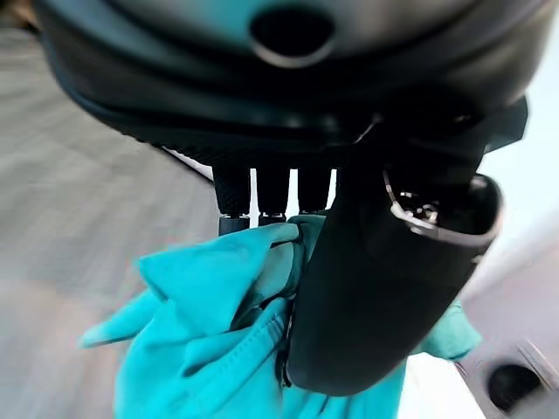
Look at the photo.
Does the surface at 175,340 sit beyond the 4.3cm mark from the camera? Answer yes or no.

yes

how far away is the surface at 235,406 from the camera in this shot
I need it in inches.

Looks like 3.7in.

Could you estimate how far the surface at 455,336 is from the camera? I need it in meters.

That's 0.099m.

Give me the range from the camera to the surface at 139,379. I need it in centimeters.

I'd estimate 8.6cm.

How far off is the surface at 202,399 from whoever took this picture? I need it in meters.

Its depth is about 0.087m.

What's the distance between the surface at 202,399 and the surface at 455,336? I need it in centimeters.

I'd say 9.3cm.

